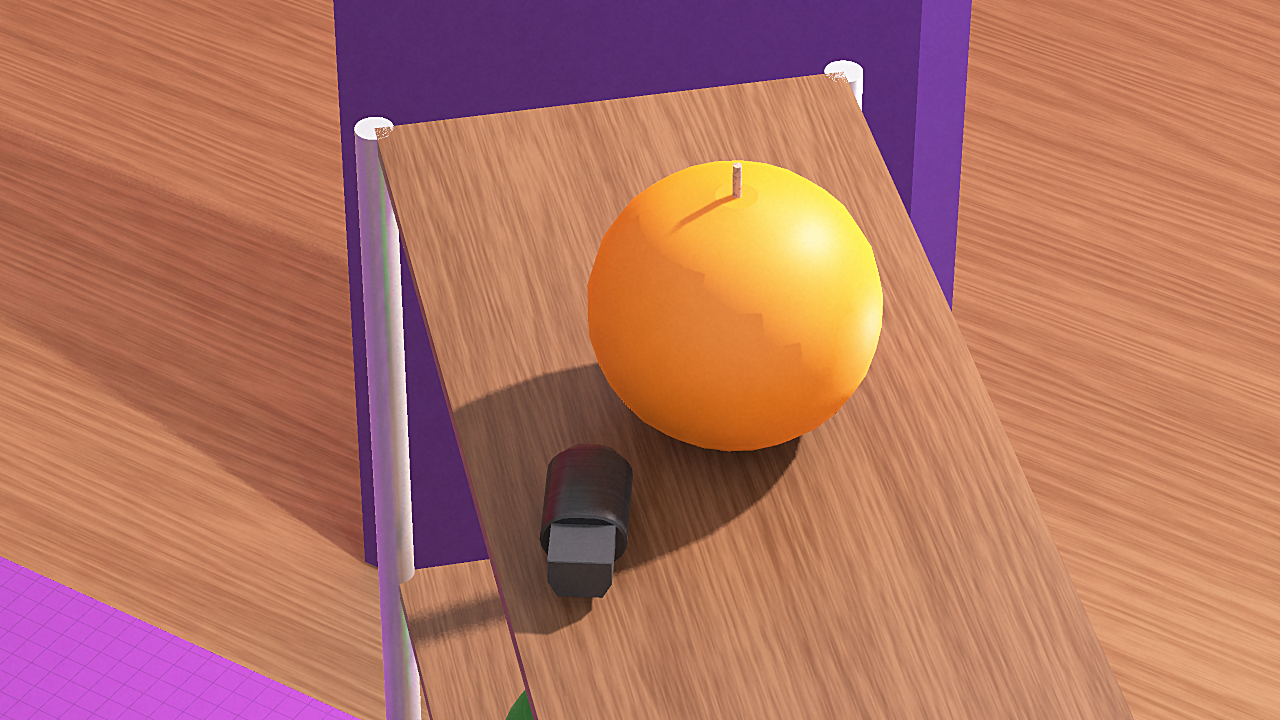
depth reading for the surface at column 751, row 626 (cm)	103.8
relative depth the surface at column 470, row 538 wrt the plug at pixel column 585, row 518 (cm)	216.6
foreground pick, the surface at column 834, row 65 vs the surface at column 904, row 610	surface at column 904, row 610
